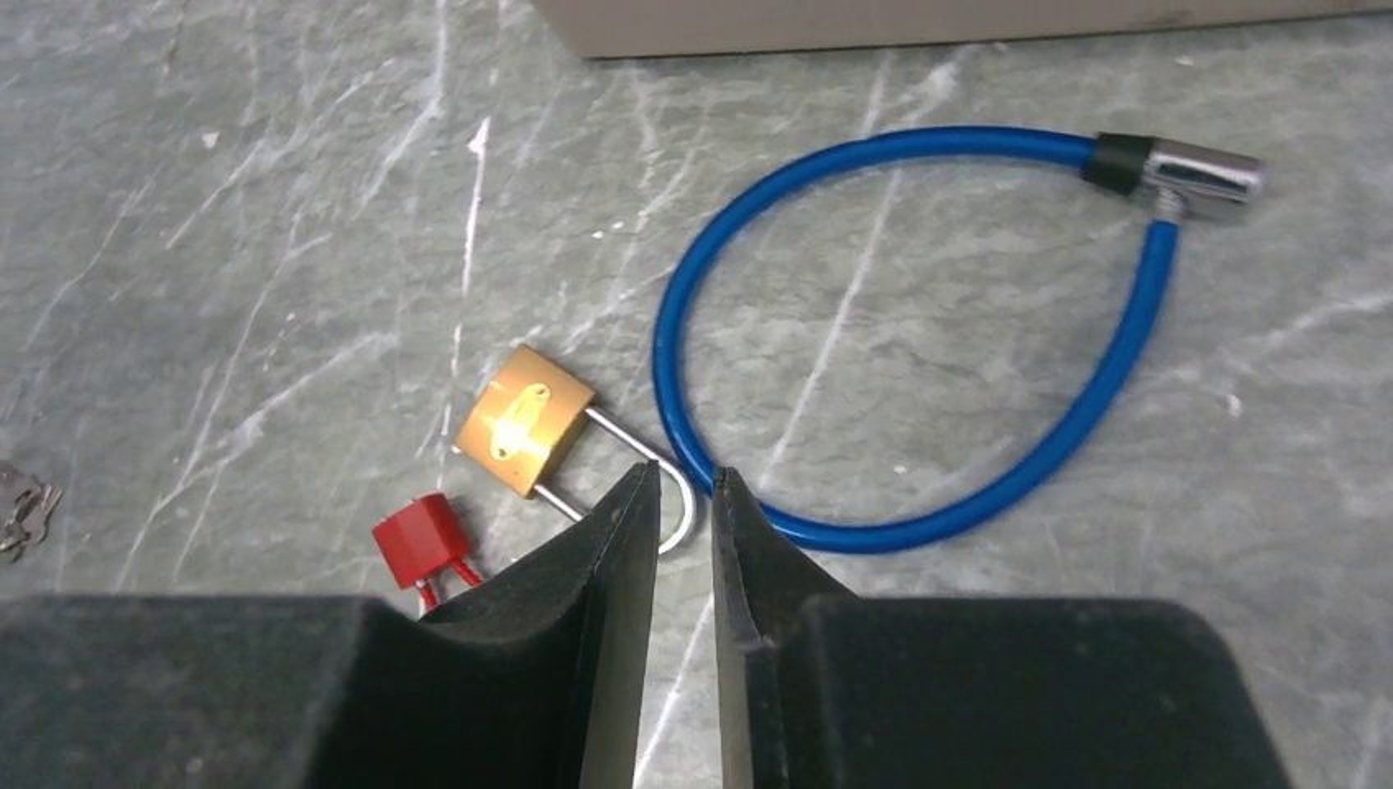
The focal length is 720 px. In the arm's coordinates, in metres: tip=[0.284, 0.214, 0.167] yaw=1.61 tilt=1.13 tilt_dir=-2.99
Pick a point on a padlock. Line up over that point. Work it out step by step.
Padlock: pixel (534, 410)
Where the gripper would land: (788, 525)
Offset right in the picture ≈ -0.109 m
Offset up in the picture ≈ 0.051 m
Picture right, in the arm's axes = (cos(yaw), sin(yaw)) = (cos(1.61), sin(1.61)) = (-0.039, 0.999)
Picture up, in the arm's axes = (-sin(yaw), cos(yaw)) = (-0.999, -0.039)
Move = offset right × picture right + offset up × picture up = -0.109 × (-0.039, 0.999) + 0.051 × (-0.999, -0.039) = (-0.047, -0.111) m
New position = tip + move = (0.284, 0.214) + (-0.047, -0.111) = (0.237, 0.103) m
Length of the move = √((-0.047)² + (-0.111)²) = 0.121 m
Lined up before the move (within 0.02 m)? 0.121 ≥ 0.02, so no
